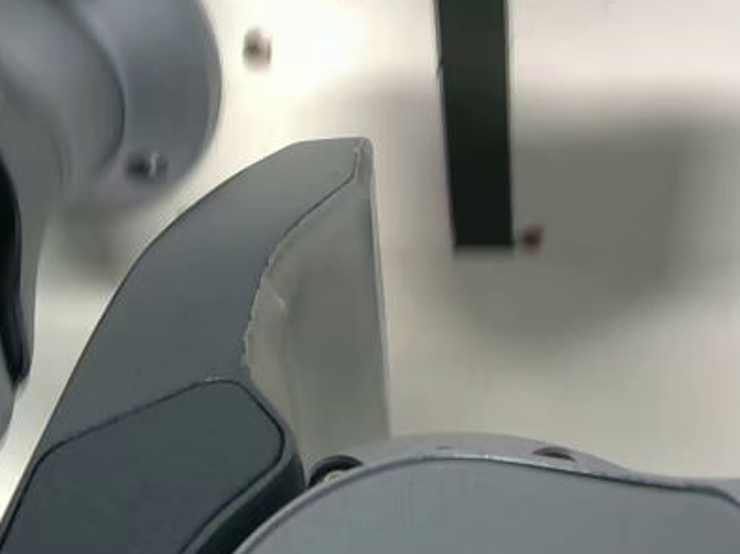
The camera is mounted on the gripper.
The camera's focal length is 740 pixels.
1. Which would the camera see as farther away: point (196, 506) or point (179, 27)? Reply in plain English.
Farther: point (179, 27)
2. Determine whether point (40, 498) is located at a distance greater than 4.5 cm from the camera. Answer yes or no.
yes
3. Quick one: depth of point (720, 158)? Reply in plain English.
It's about 21.3 cm away.
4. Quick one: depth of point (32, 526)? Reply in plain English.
Estimated at 6.6 cm.
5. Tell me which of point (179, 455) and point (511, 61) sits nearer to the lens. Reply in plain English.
Point (179, 455).
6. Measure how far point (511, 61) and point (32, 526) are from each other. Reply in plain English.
I'd say 17.5 cm.
